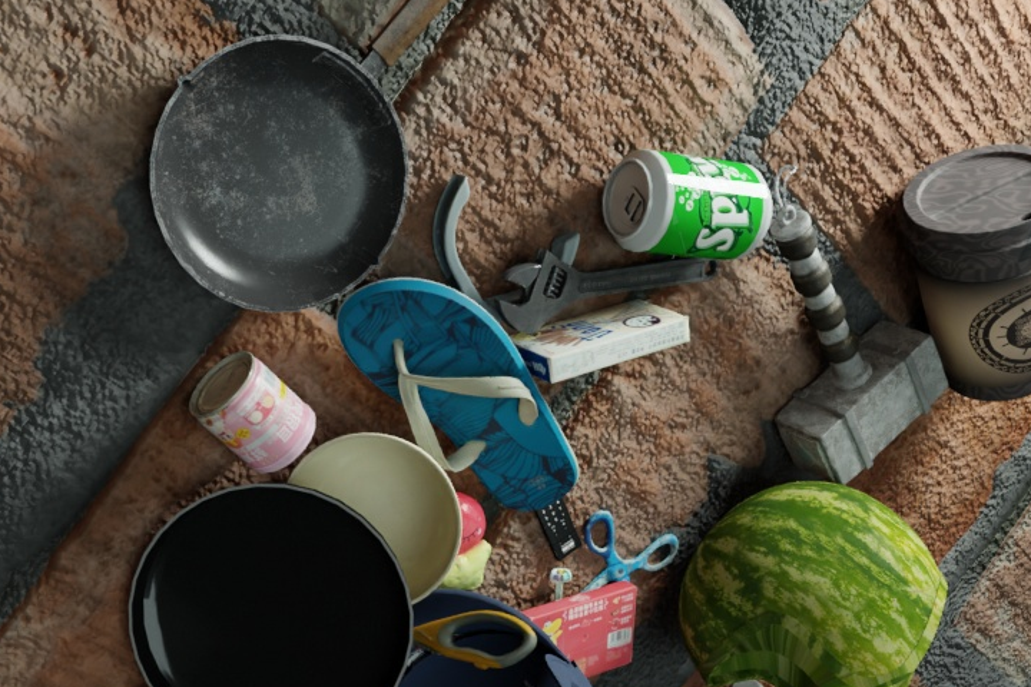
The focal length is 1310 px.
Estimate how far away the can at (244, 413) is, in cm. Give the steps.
Endpoints: (207, 372), (301, 455)
True size ≈ 9.8 cm
Size in the image = √((301 − 207)² + (455 − 372)²) = 125 px
Depth = focal length × true size ÷ size in the image = 1310 × 9.8 ÷ 125 = 102.7 cm
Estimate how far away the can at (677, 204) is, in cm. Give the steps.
Endpoints: (602, 195), (773, 215)
True size ≈ 15.4 cm
Size in the image = √((773 − 602)² + (215 − 195)²) = 172 px
Depth = focal length × true size ÷ size in the image = 1310 × 15.4 ÷ 172 = 117.3 cm
